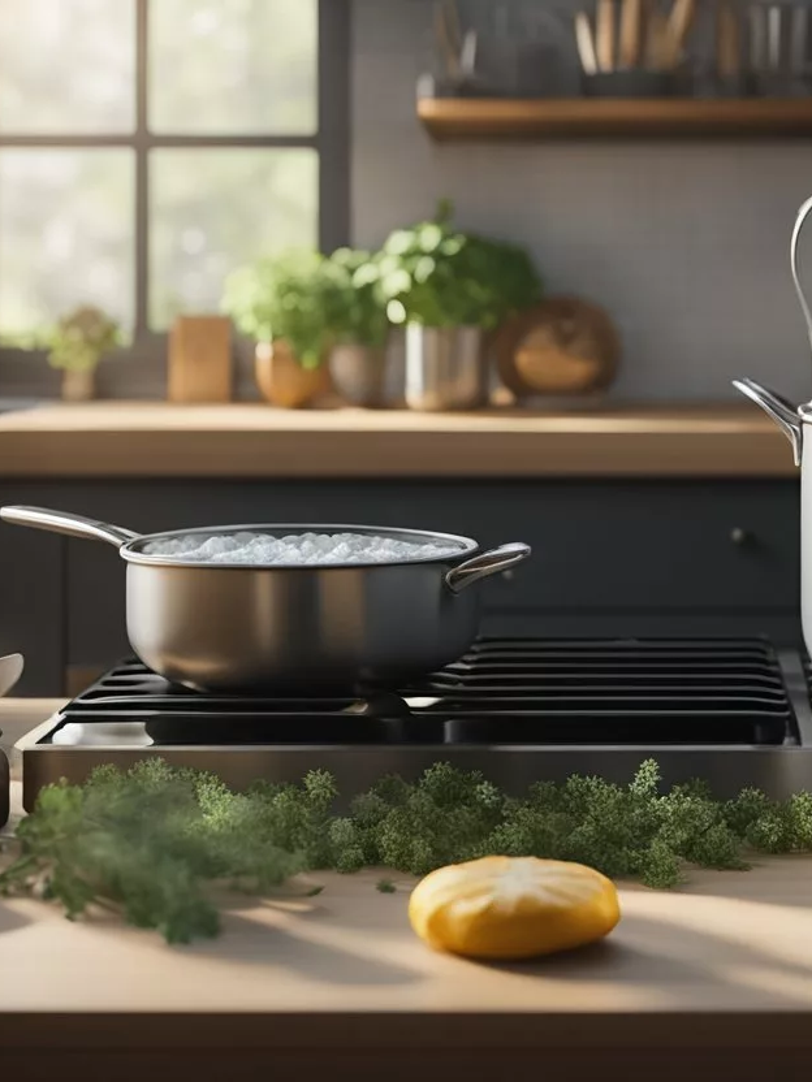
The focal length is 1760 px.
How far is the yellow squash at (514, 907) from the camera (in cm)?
72.6
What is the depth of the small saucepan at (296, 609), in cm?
95.7
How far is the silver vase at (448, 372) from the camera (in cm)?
307.2
